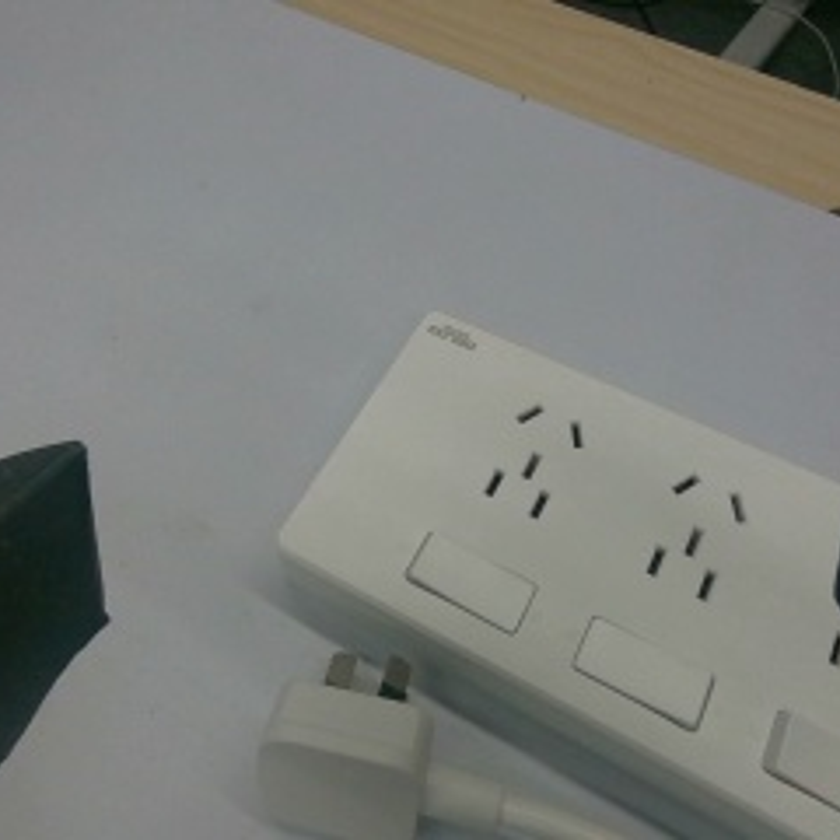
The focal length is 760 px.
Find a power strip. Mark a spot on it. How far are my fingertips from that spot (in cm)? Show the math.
Where the fingertips would meet: at (454, 463), depth ≈ 11.2 cm
Power strip: at (547, 540), depth ≈ 19.0 cm
Forward = object depth - fingertip depth = 19.0 - 11.2 = 7.8 cm
Right of the fingertips ≈ 3.0 cm
Down from the fingertips ≈ 2.4 cm
Straight-line distance = sqrt(forward^2 + right^2 + down^2) = sqrt(7.8^2 + 3.0^2 + 2.4^2) = 8.7 cm
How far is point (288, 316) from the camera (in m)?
0.260
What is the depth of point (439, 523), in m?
0.193
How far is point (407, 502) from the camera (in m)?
0.196
